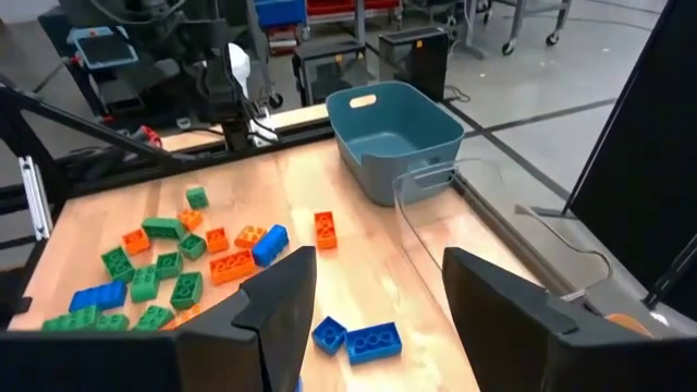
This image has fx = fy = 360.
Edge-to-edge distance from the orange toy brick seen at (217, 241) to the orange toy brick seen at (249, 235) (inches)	0.4 inches
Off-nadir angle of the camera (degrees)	50°
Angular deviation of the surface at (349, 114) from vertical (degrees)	8°
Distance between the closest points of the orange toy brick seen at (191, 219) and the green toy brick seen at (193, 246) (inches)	1.0 inches
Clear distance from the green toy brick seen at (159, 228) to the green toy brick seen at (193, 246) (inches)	0.8 inches
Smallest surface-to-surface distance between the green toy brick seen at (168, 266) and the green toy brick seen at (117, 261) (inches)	1.3 inches
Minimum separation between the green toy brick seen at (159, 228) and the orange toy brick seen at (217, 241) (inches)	1.7 inches
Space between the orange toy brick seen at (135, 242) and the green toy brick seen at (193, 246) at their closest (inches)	2.4 inches
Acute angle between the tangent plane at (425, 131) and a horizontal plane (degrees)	82°
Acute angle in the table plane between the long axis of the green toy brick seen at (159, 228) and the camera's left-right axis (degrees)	6°
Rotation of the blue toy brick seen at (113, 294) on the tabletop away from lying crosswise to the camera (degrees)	18°
